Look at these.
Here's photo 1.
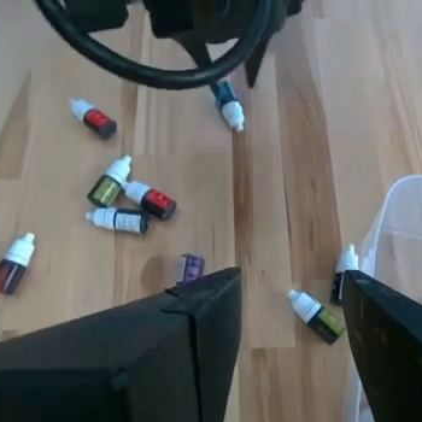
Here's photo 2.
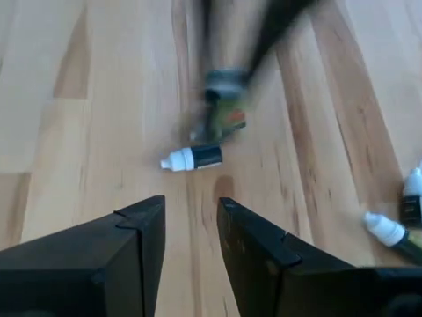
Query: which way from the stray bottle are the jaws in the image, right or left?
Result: left
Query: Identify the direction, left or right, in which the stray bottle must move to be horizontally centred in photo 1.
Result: left
